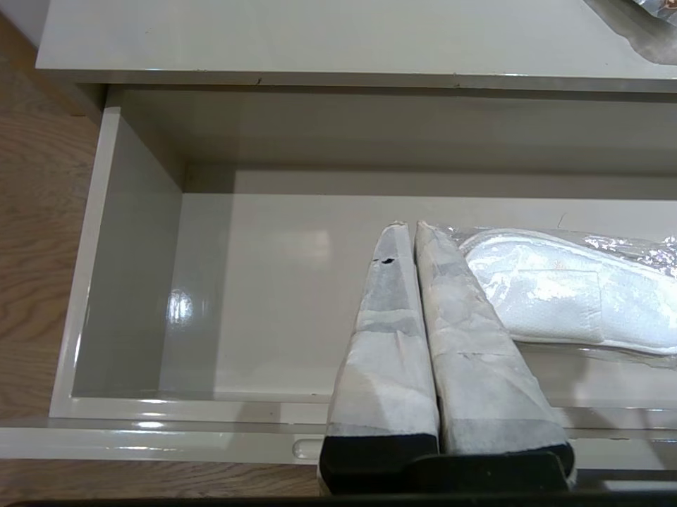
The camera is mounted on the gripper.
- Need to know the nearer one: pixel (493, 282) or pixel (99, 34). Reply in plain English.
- Closer: pixel (99, 34)
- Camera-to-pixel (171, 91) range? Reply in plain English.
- 0.414 meters.
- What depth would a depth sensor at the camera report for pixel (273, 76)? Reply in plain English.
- The depth is 0.374 meters.
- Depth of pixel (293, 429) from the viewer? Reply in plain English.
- It's roughly 0.331 meters from the lens.
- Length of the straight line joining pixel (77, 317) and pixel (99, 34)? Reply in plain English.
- My estimate is 0.230 meters.
